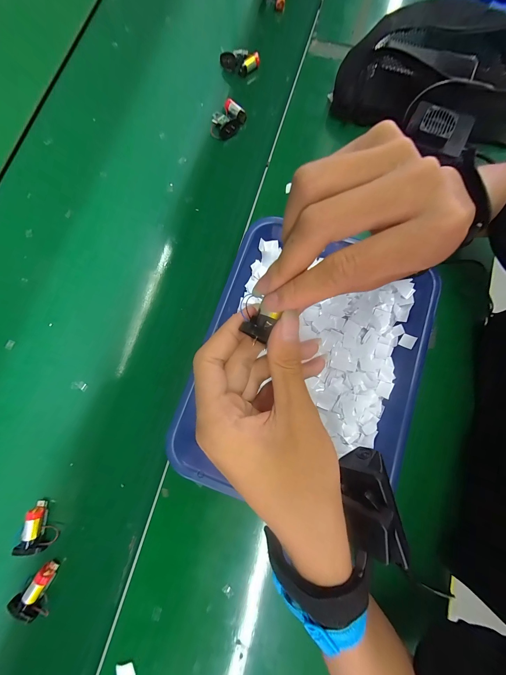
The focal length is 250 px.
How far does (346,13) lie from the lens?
45.2 centimetres

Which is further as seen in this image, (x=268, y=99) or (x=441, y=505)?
(x=268, y=99)

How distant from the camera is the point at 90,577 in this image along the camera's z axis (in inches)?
11.59

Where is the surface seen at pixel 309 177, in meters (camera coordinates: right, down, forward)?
(0.024, -0.068, 0.106)

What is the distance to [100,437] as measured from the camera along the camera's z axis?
0.42 m

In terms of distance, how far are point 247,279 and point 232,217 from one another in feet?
0.44

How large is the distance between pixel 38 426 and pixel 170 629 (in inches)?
12.25

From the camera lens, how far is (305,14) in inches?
18.32

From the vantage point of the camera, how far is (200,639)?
270mm

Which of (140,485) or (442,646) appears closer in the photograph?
(442,646)

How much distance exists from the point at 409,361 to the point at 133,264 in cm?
44.2

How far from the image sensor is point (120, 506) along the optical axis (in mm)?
358

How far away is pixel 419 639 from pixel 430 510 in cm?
13.1

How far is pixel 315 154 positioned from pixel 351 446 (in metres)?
0.44

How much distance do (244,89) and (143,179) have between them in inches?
9.38

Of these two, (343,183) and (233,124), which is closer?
(343,183)

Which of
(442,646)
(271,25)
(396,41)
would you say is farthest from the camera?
(271,25)

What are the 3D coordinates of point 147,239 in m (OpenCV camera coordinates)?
(-0.177, -0.165, 0.416)

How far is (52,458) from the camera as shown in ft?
1.19

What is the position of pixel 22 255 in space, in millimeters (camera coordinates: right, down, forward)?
(-345, -123, 370)

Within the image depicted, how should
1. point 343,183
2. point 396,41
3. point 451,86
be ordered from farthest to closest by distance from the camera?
1. point 396,41
2. point 451,86
3. point 343,183

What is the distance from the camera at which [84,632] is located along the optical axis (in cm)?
28.5

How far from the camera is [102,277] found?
41.8 cm
